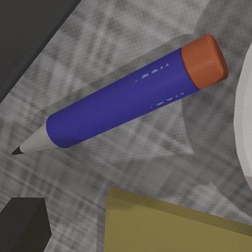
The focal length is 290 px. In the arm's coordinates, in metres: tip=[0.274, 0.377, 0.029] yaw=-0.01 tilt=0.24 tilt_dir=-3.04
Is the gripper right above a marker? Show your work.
Marker: at (133, 96)
Going straight down, the gripper lands at: (189, 148)
Offset right in the image ≈ -0.020 m
Offset up in the image ≈ 0.032 m
Image right, in the arm's axes = (cos(yaw), sin(yaw)) = (cos(-0.01), sin(-0.01)) = (1.000, -0.010)
Image up, in the arm's axes = (-sin(yaw), cos(yaw)) = (0.010, 1.000)
Move = offset right × image right + offset up × image up = -0.020 × (1.000, -0.010) + 0.032 × (0.010, 1.000) = (-0.020, 0.032) m
Target = tip + move = (0.274, 0.377) + (-0.020, 0.032) = (0.254, 0.409) m
Distance to move = √((-0.020)² + 0.032²) = 0.038 m
Lined up (within 0.02 m)? 0.038 ≥ 0.02, so no
